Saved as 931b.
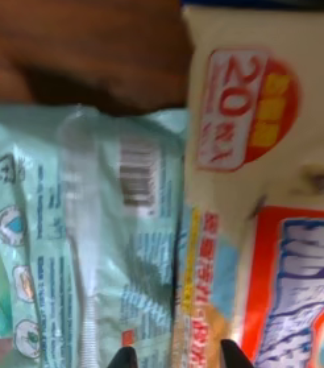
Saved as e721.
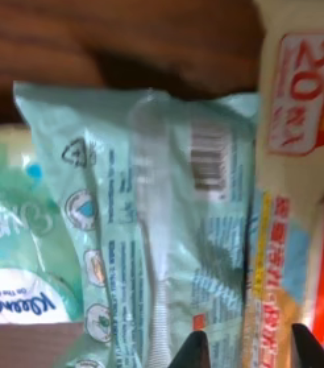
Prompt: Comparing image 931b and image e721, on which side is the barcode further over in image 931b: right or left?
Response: Left

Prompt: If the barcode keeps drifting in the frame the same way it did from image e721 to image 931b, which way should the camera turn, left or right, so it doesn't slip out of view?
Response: Left

